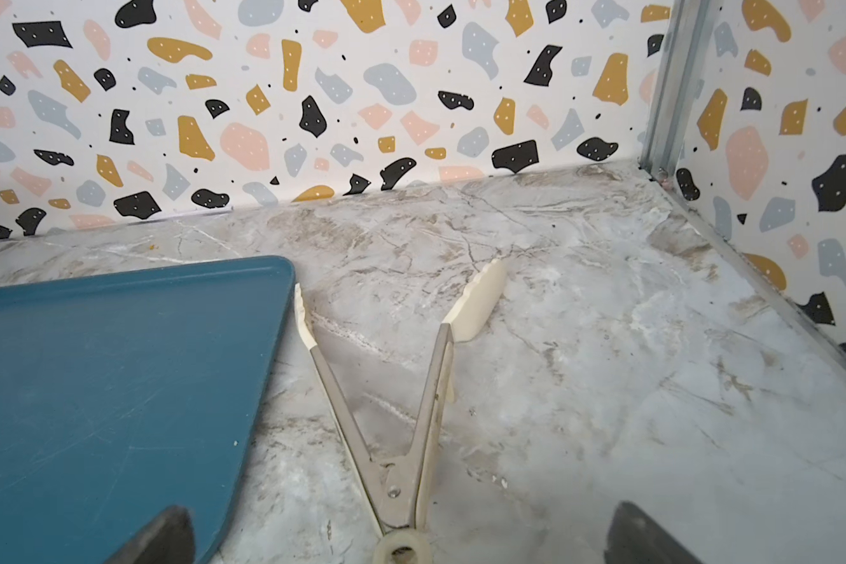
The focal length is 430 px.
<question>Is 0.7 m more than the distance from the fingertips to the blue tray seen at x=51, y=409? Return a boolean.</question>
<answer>true</answer>
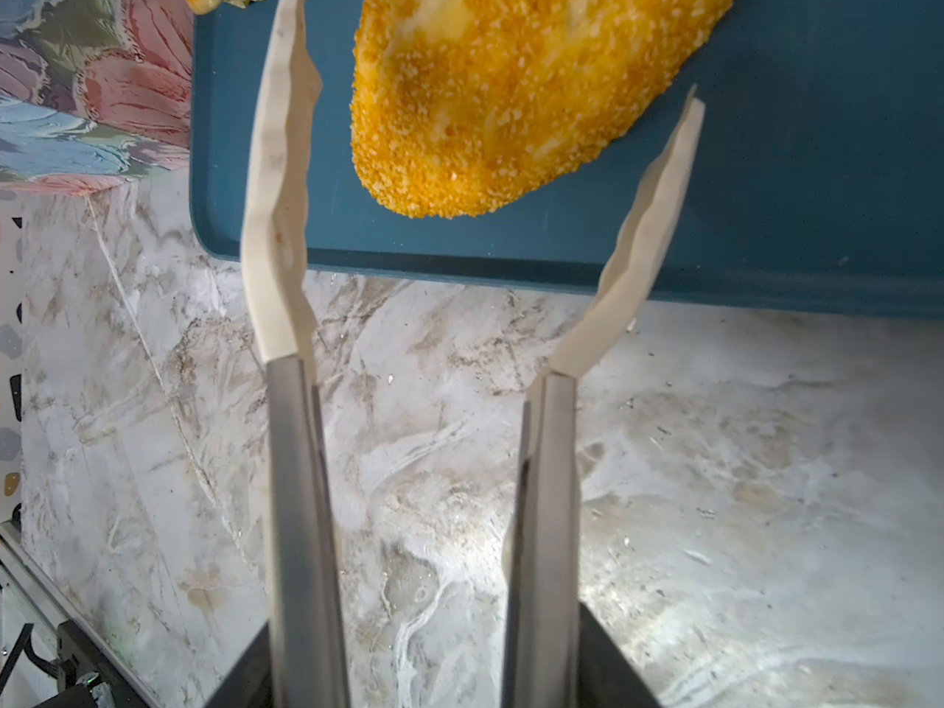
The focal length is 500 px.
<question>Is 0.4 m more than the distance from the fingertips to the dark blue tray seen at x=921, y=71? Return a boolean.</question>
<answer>true</answer>
